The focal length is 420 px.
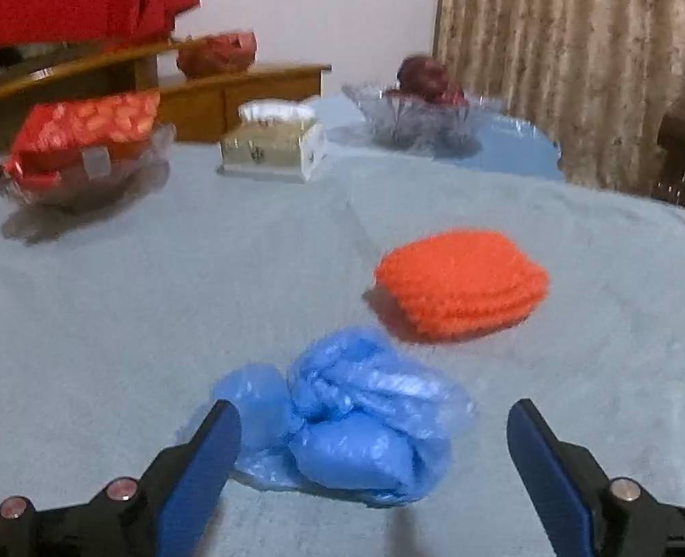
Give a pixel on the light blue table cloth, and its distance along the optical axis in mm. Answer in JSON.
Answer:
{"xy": [32, 345], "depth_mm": 248}

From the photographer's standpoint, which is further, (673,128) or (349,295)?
(673,128)

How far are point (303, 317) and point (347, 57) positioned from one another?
2.006m

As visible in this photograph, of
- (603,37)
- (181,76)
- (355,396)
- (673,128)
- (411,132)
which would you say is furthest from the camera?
(603,37)

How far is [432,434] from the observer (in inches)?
6.75

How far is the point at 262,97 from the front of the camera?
124.6 cm

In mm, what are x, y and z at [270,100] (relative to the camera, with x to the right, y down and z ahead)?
(-242, -582, 1273)

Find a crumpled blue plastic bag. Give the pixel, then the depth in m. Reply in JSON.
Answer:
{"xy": [352, 420], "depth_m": 0.170}

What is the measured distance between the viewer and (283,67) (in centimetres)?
131.4

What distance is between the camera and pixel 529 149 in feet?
2.342

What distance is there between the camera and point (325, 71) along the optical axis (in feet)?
4.475

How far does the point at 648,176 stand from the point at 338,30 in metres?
1.739

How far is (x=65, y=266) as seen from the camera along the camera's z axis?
0.344 m

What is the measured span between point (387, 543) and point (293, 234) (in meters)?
0.284

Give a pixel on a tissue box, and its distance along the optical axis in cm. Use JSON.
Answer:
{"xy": [273, 141], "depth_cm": 48.7}

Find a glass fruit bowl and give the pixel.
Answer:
(419, 111)

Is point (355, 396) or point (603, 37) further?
point (603, 37)

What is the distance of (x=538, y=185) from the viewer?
466mm

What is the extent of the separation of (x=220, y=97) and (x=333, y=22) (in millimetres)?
982

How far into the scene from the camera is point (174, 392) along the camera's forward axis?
0.722 ft

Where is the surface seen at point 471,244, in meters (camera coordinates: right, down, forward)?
(0.090, -0.025, 0.283)
